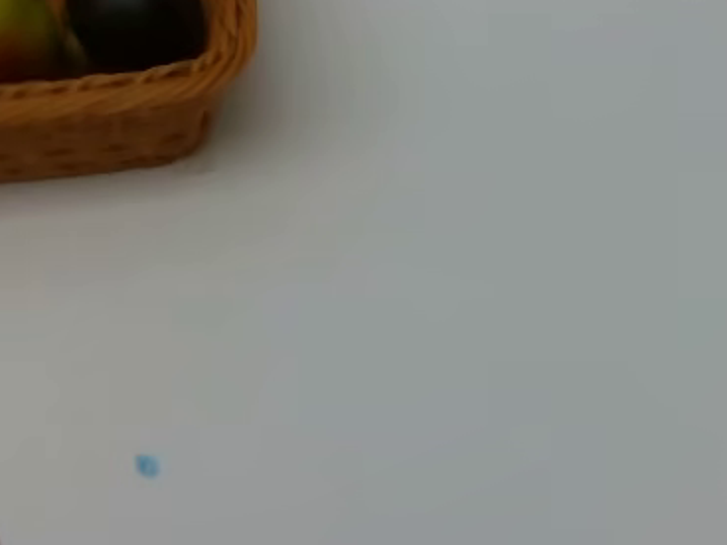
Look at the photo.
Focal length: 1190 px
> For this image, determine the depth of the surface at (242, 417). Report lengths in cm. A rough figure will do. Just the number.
47
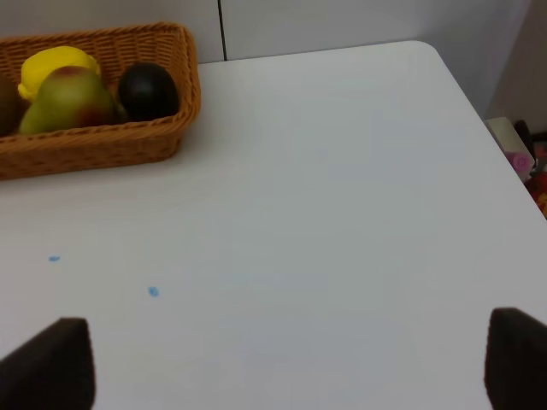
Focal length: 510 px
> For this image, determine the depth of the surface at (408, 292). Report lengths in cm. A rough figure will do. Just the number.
44
